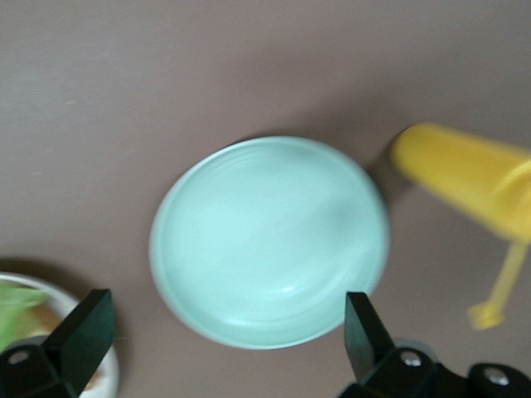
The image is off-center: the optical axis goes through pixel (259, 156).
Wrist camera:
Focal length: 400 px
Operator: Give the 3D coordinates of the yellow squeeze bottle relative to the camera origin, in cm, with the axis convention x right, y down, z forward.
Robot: (14.3, 2.1, 21.0)
